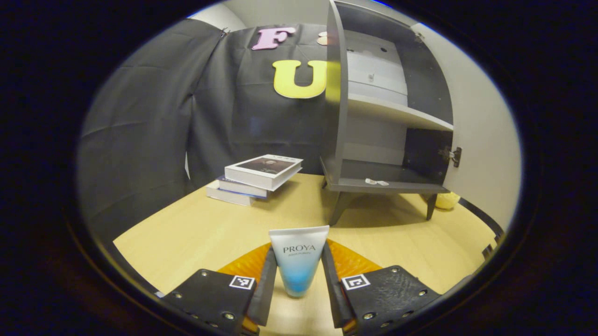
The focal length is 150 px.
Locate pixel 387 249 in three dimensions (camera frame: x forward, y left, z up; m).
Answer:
(0.254, -0.205, -0.209)

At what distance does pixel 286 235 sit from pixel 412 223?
45.7cm

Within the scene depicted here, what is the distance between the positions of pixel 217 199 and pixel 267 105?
600mm

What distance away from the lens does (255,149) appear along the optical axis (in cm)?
79.9

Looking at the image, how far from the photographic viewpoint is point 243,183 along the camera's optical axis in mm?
400

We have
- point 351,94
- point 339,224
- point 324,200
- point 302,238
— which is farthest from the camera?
point 324,200

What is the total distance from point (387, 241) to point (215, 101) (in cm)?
108.0

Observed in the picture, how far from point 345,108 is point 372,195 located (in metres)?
0.438

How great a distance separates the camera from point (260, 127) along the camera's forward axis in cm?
76.3

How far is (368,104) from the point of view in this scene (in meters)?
0.270

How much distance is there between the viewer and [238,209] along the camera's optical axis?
1.295 feet

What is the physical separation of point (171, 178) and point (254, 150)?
0.540 m

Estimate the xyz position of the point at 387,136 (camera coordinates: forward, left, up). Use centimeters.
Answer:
(53.0, -36.7, 16.5)

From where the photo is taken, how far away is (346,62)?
22.4 cm

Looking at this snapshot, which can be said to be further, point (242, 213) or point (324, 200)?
point (324, 200)

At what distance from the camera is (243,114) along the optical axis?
0.743 m

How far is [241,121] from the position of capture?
29.65 inches

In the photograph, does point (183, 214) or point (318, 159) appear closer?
point (183, 214)

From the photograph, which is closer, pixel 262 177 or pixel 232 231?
pixel 232 231

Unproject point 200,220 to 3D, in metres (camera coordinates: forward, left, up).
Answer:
(0.312, 0.262, -0.148)

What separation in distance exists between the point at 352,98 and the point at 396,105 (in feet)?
0.349

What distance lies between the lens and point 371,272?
62 mm

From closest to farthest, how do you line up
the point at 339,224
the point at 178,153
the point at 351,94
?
the point at 351,94 → the point at 339,224 → the point at 178,153
